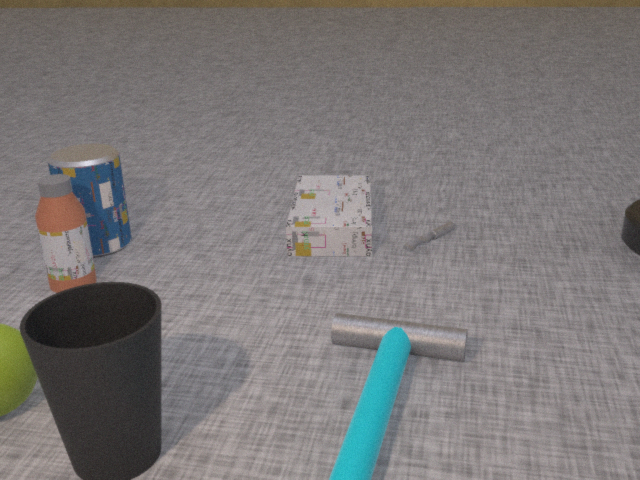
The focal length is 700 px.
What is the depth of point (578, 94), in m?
1.415
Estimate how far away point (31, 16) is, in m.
2.887
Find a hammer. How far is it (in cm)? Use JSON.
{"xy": [384, 379], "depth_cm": 51.2}
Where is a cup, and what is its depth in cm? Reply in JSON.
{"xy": [101, 379], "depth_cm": 41.3}
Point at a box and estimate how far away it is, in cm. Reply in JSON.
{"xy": [330, 216], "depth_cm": 76.8}
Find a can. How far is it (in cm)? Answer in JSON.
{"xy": [97, 193], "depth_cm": 74.0}
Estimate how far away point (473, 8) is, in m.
2.785
